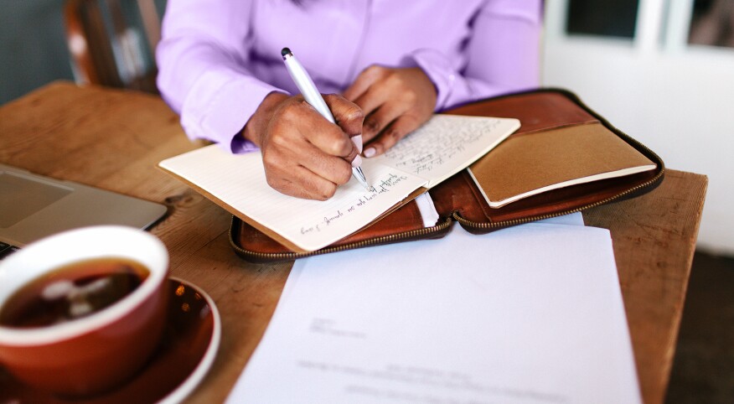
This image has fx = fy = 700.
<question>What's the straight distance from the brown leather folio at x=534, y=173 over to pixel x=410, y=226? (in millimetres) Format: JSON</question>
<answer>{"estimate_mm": 98}</answer>
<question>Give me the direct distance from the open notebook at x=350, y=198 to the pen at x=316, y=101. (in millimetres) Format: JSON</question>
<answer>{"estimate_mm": 74}</answer>
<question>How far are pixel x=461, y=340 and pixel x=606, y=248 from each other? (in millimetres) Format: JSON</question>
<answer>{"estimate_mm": 130}</answer>
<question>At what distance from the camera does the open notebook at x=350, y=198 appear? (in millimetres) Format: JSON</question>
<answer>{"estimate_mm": 501}</answer>
